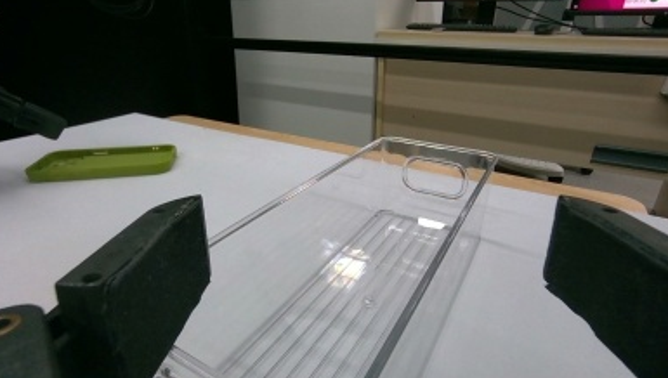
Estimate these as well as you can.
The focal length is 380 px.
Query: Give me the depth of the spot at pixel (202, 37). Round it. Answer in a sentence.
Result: The distance between the lens and the spot at pixel (202, 37) is 151 centimetres.
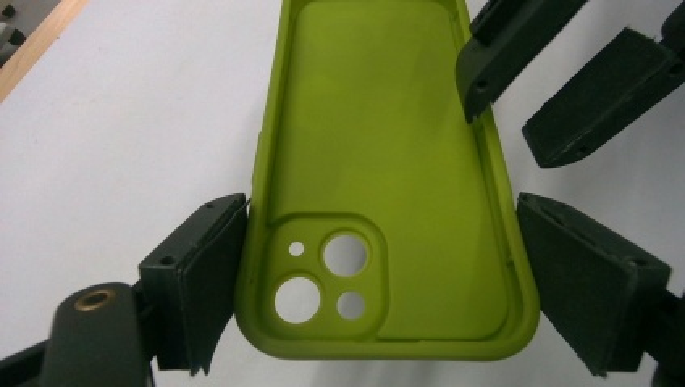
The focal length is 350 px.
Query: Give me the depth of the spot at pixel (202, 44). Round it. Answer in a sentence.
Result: The distance between the lens and the spot at pixel (202, 44) is 26 centimetres.
